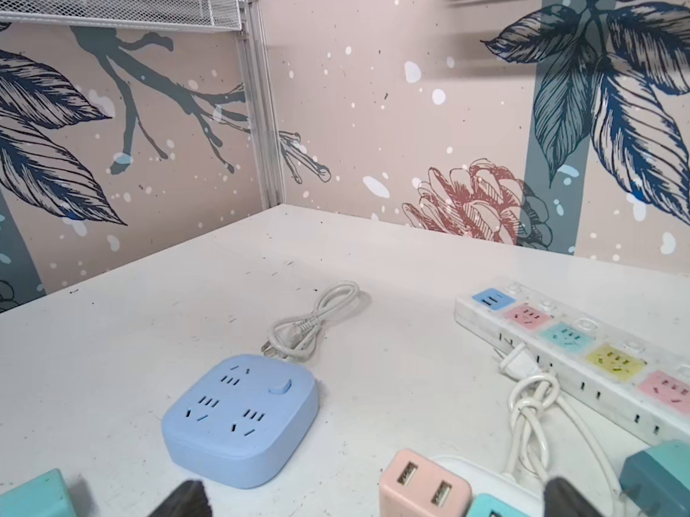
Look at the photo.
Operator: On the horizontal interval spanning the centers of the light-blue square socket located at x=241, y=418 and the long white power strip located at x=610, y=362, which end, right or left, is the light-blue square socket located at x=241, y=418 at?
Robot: Left
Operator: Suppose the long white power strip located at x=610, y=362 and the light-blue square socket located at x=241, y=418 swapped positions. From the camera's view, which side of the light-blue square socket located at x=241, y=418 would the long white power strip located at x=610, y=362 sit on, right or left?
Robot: Left
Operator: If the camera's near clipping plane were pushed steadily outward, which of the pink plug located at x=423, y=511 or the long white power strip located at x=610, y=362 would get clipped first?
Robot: The pink plug
